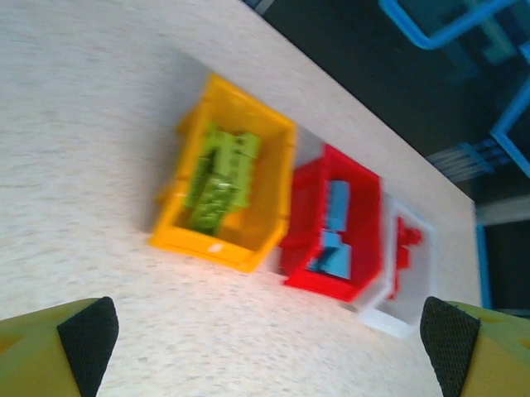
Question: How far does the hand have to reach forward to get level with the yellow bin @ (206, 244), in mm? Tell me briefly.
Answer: Estimated 196 millimetres.

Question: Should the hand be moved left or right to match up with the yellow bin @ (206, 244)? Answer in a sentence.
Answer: It's left for the yellow bin @ (206, 244).

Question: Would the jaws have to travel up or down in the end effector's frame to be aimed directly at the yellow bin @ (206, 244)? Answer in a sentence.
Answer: To aim directly at the yellow bin @ (206, 244), the end effector must shift, in its own frame, down.

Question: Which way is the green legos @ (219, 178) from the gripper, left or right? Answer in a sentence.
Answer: That's left.

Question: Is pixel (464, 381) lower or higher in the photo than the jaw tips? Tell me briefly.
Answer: In the photo, pixel (464, 381) appears lower than the jaw tips.

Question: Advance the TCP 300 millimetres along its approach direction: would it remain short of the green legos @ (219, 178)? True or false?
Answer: False

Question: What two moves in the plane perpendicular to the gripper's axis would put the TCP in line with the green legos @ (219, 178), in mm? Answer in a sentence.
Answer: It's 54 millimetres to the left and 65 millimetres down in the gripper's frame.

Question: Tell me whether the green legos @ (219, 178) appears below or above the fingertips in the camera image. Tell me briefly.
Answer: In the camera image, the green legos @ (219, 178) is above the fingertips.

